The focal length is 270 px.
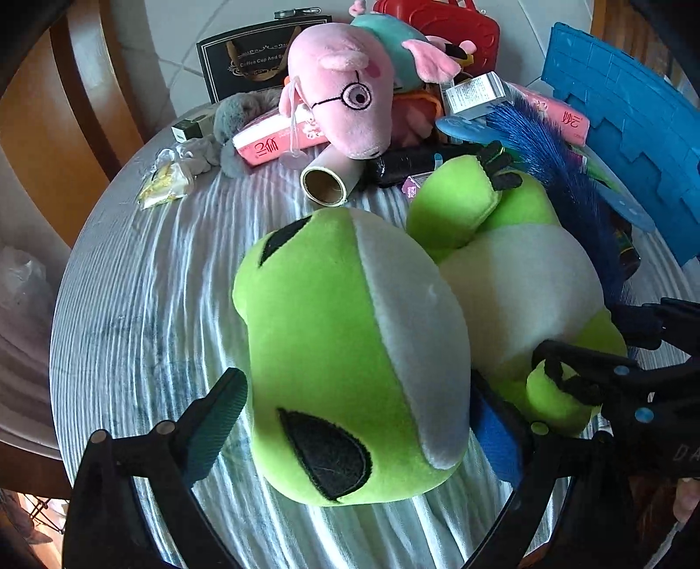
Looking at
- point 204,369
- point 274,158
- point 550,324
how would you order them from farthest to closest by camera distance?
point 274,158 > point 204,369 > point 550,324

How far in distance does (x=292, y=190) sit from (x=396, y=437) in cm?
22.9

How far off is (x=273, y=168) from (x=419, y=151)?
154 mm

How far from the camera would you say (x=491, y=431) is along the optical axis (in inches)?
2.92

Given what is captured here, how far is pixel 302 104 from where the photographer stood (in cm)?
17.9

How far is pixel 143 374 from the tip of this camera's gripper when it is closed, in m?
0.15

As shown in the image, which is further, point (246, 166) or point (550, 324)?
point (246, 166)

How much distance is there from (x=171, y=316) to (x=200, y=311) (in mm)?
28

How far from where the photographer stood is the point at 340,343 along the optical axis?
0.267 ft

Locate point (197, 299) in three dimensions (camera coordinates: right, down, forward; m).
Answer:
(-0.115, 0.003, 0.181)

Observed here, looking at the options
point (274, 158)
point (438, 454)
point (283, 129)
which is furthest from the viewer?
point (274, 158)

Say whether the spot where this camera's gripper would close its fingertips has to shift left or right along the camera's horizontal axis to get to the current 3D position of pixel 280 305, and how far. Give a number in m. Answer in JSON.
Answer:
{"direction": "left", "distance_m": 0.024}

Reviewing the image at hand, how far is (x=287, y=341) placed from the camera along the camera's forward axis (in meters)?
0.09

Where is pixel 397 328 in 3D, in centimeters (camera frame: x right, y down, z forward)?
(1.4, 1.0, 8.1)

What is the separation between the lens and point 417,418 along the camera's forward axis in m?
0.07

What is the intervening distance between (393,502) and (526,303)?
12.2 cm

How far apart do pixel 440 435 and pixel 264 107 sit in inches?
13.69

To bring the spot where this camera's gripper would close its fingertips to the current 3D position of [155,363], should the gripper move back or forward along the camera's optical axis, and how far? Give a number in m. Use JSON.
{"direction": "forward", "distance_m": 0.025}

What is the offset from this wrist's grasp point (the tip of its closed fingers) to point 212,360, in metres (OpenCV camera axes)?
(-0.090, 0.007, 0.027)

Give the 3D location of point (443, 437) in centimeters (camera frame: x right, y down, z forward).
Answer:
(3.0, 4.6, 7.5)

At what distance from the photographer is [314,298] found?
8.7cm

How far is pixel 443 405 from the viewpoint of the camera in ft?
0.26

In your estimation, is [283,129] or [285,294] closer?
[285,294]

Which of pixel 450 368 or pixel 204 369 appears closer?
pixel 450 368

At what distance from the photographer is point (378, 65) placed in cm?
14.8

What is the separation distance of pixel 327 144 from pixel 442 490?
0.944 feet

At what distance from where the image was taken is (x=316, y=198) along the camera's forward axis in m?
0.22
